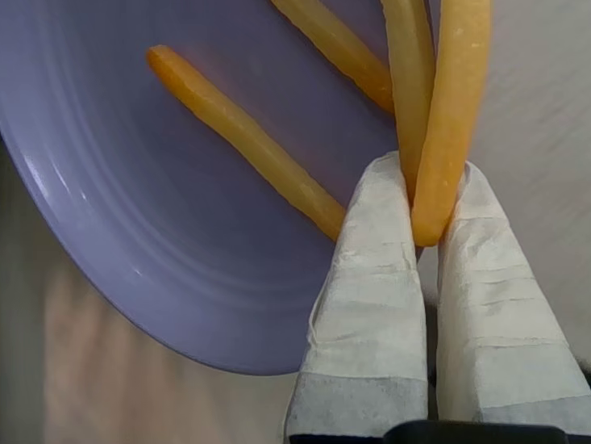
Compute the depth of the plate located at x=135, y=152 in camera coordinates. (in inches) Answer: 8.2 in, roughly.
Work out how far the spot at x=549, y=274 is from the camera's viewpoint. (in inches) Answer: I'd say 9.5 in.
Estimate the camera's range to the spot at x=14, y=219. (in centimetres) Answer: Close to 37.9 cm.
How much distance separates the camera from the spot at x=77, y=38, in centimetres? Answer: Somewhere near 20.2 cm.
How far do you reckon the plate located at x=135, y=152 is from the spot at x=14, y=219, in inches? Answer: The distance is about 8.4 in.
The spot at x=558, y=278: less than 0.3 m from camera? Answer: yep
